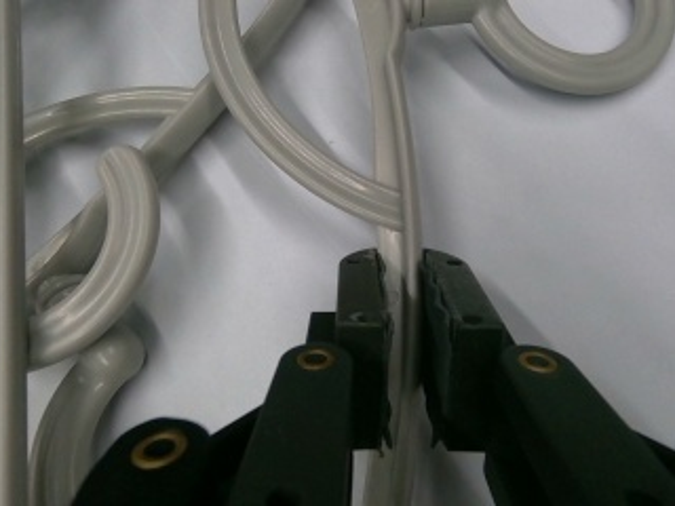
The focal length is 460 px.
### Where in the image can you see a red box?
I don't see the red box anywhere in the frame.

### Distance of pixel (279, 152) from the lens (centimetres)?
around 10 cm

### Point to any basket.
I can't tell, because I don't see any basket.

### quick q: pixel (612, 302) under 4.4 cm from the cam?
no

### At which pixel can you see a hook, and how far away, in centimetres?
(560, 53), 12 cm

